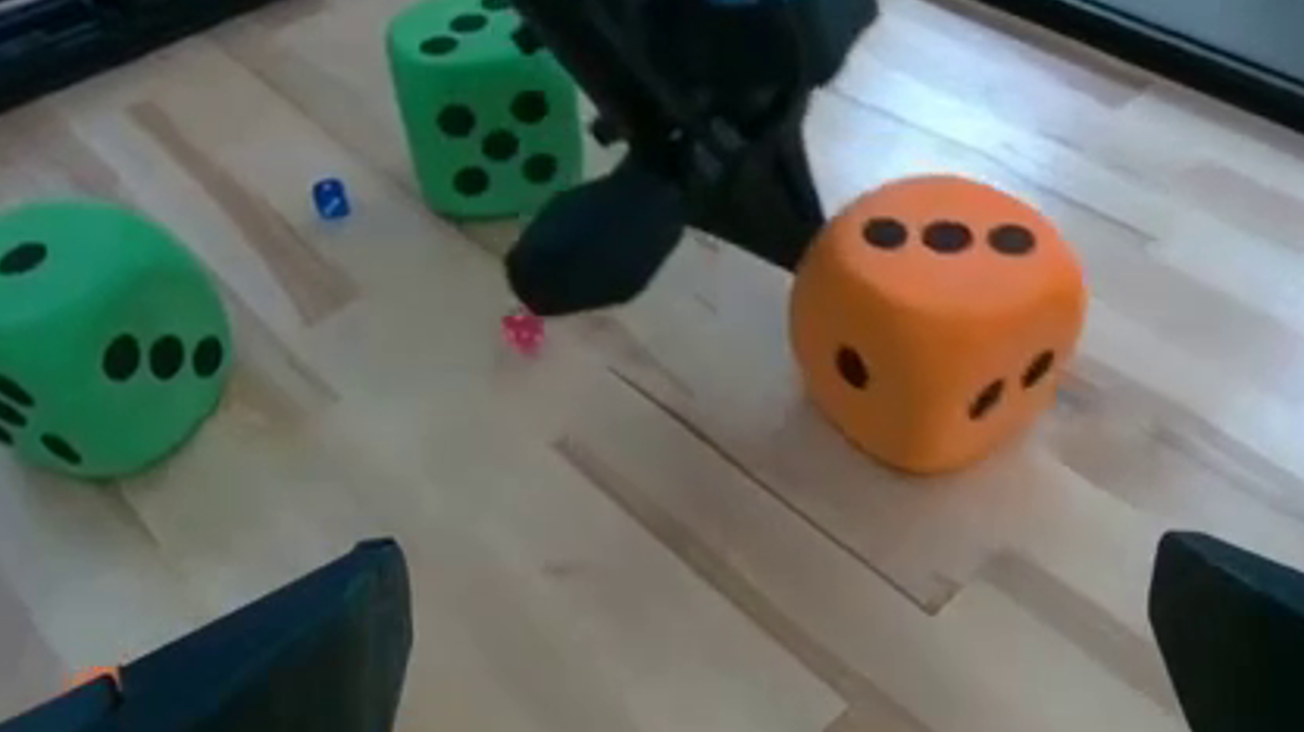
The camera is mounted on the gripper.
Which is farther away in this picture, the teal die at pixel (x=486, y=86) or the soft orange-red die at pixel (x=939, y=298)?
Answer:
Looks like the teal die.
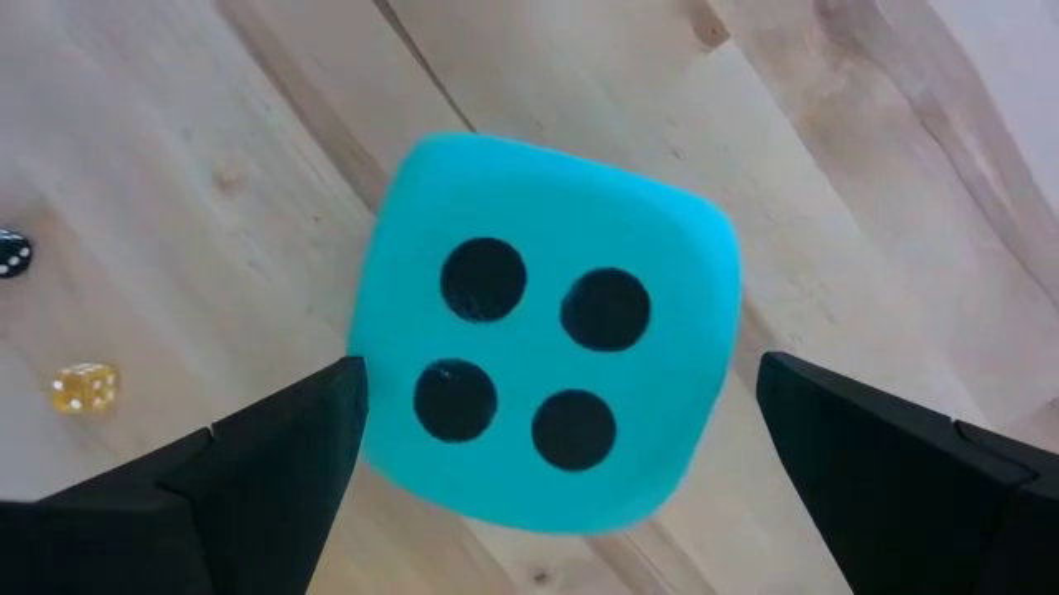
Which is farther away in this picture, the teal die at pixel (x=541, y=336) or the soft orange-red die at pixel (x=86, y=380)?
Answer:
Looks like the soft orange-red die.
